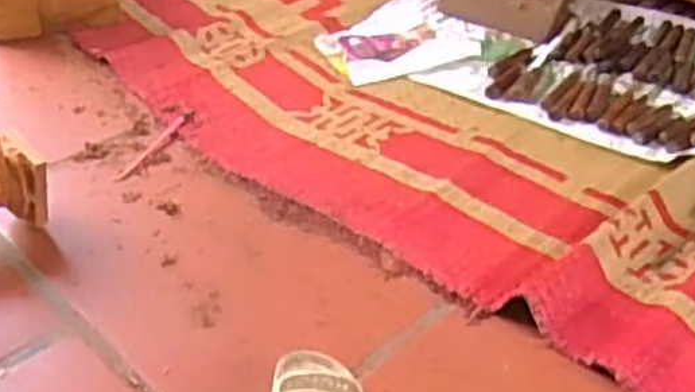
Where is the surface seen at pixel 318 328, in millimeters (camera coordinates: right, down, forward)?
(-31, 139, 918)

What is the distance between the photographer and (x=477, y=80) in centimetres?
131.2

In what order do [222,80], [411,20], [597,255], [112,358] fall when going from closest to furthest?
[112,358] → [597,255] → [222,80] → [411,20]

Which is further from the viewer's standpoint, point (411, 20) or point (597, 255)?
point (411, 20)

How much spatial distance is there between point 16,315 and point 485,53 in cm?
81.5

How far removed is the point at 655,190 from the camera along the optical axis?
109.8 cm

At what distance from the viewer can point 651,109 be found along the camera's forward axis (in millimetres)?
1269

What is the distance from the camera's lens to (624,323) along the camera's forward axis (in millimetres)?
945

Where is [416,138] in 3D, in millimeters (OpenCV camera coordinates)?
(96, -81, 1203)

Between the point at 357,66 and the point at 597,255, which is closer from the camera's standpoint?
the point at 597,255

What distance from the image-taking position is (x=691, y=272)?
3.329 ft

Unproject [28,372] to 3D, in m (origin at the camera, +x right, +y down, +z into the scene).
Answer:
(-0.320, 0.177, 0.863)

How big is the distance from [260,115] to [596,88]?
0.504 meters

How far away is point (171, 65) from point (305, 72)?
206mm

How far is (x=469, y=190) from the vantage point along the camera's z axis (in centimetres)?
112.3

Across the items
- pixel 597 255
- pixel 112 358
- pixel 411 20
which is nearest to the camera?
pixel 112 358

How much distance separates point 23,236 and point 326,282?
368 mm

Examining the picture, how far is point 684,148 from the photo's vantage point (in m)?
1.183

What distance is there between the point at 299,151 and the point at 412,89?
23.4 centimetres

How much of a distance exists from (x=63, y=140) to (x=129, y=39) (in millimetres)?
274

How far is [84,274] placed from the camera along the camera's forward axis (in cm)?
97.3

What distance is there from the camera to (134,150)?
115.0cm

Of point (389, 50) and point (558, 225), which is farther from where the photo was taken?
point (389, 50)
